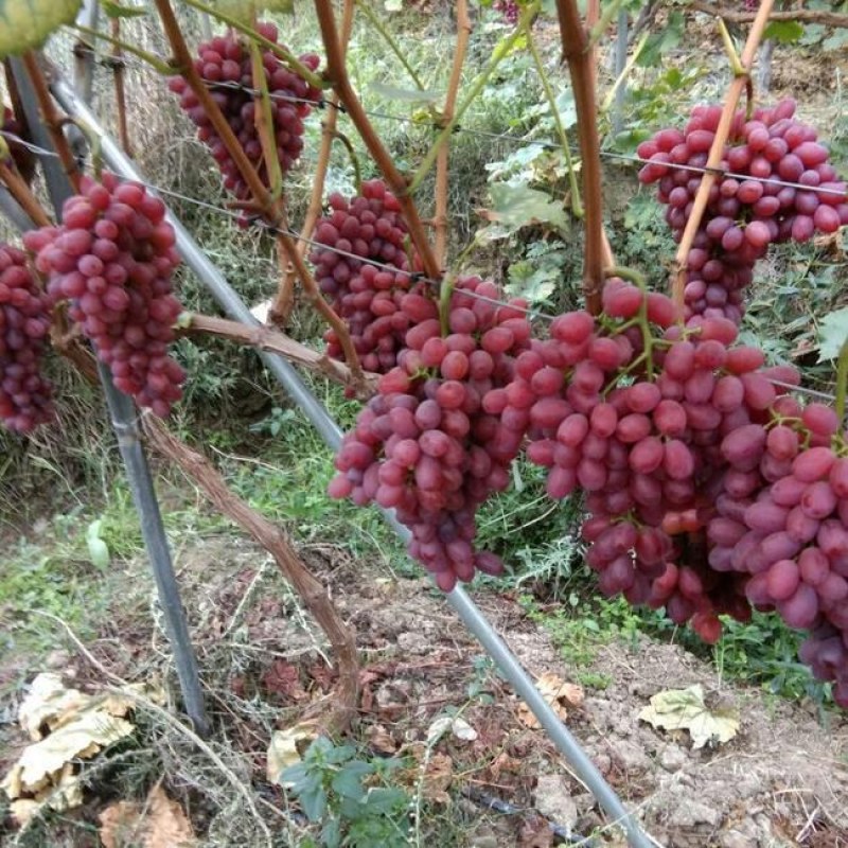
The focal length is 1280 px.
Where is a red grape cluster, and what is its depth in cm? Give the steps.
Pixel: (643, 443)
Opposite edges: (608, 284), (704, 637)
Size in pixels = √((704 − 608)² + (637 − 284)²) = 366 px
Physical size ≈ 26.6 cm
Distance from the camera = focal length × physical size ÷ size in pixels = 1280 × 26.6 ÷ 366 = 93.0 cm
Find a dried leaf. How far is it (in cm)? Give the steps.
Pixel: (691, 716)
Opposite edges: (650, 704), (738, 729)
Size in pixels = √((738 − 650)² + (729 − 704)²) = 91 px
Physical size ≈ 14.3 cm
Distance from the camera = focal length × physical size ÷ size in pixels = 1280 × 14.3 ÷ 91 = 201.1 cm
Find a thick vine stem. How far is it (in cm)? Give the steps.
Pixel: (285, 564)
Opposite edges: (148, 414), (358, 691)
Size in pixels = √((358 − 148)² + (691 − 414)²) = 348 px
Physical size ≈ 43.0 cm
Distance from the camera = focal length × physical size ÷ size in pixels = 1280 × 43.0 ÷ 348 = 158.2 cm
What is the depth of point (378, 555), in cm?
241.3
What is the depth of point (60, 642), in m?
2.038
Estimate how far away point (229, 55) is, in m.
1.291
